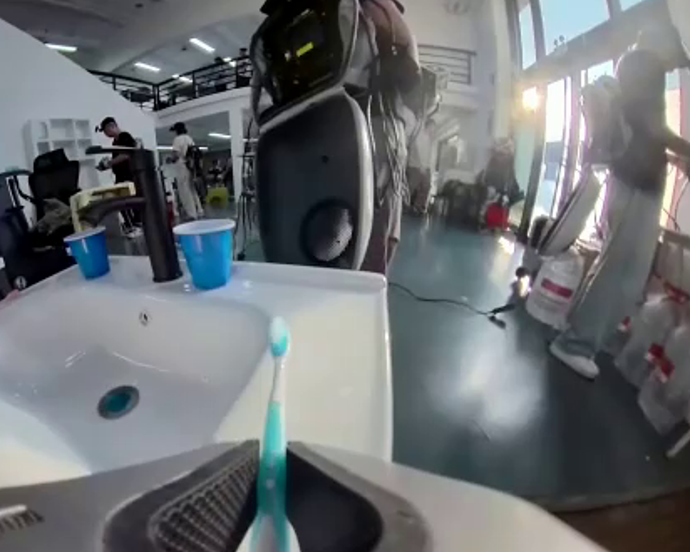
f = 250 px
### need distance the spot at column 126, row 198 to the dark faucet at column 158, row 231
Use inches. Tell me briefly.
I get 2.3 inches.

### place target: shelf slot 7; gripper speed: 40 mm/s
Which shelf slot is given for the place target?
Slot 7

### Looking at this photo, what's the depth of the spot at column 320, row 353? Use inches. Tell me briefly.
Roughly 7.4 inches.

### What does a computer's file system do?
It organizes how files are stored on a drive and found again later.

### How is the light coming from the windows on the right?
Bright, with sun glare

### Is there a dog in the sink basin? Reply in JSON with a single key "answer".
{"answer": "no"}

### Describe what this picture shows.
A gripper holds a toothbrush upright beside a white sink with a dark faucet and two blue cups, in a large room with people and equipment in the background.

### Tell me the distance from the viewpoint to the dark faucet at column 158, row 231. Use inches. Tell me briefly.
Around 10.6 inches.

